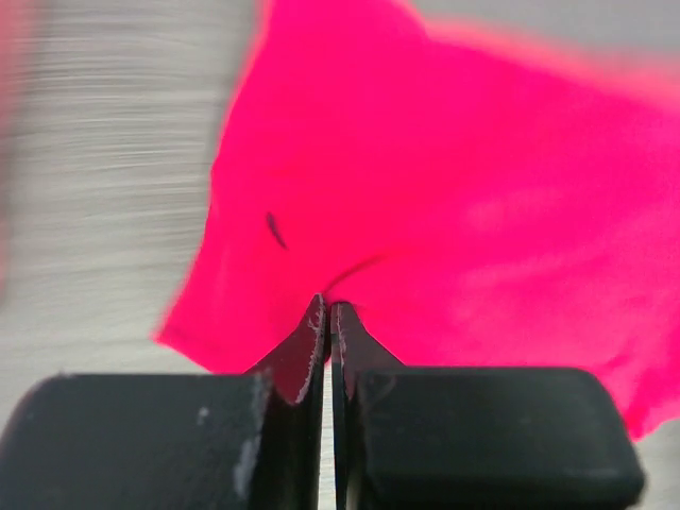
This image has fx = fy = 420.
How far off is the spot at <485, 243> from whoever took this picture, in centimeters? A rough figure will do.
27 centimeters
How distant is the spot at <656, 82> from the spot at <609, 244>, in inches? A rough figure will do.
4 inches
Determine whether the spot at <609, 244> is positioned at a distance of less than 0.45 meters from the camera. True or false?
True
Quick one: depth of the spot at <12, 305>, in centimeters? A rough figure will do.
26 centimeters
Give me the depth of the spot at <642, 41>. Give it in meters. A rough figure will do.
0.27 meters
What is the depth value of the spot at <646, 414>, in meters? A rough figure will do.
0.29 meters
